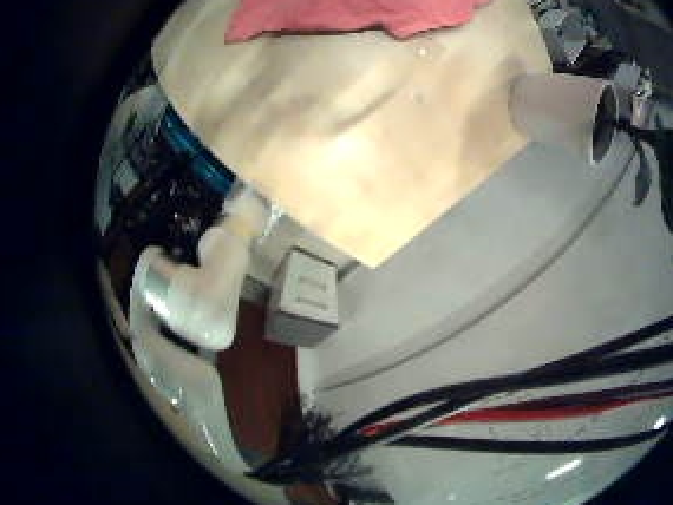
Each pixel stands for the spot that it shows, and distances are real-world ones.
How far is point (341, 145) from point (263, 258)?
4.648 feet

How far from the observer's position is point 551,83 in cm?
4.8

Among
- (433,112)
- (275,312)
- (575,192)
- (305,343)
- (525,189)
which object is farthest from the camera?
(305,343)

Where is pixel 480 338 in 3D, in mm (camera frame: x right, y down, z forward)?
(514, 377, 513)

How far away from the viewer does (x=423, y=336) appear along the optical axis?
0.747 meters

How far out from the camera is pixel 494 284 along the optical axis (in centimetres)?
53.6

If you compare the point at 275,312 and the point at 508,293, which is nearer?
the point at 508,293

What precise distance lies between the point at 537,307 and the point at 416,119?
2.442 feet

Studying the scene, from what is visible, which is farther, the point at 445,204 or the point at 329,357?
the point at 329,357

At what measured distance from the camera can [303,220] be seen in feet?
1.337

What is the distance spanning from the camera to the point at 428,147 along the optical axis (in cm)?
27.6

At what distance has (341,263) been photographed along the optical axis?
1.513 m

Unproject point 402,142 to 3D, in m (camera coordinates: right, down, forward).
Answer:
(0.110, -0.207, 0.278)

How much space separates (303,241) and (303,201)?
1.022 metres

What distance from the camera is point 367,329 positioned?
3.542ft

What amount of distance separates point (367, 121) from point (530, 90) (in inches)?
13.42

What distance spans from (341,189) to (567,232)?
875 millimetres

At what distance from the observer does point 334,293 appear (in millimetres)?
1327

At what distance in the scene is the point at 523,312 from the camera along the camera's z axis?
39.6 centimetres

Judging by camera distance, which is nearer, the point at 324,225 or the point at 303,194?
the point at 303,194

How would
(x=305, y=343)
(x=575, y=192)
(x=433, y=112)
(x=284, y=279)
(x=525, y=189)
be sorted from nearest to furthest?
(x=433, y=112), (x=575, y=192), (x=525, y=189), (x=284, y=279), (x=305, y=343)

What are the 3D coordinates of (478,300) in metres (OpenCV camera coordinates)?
(0.565, 0.237, 0.581)

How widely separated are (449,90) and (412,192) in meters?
0.229
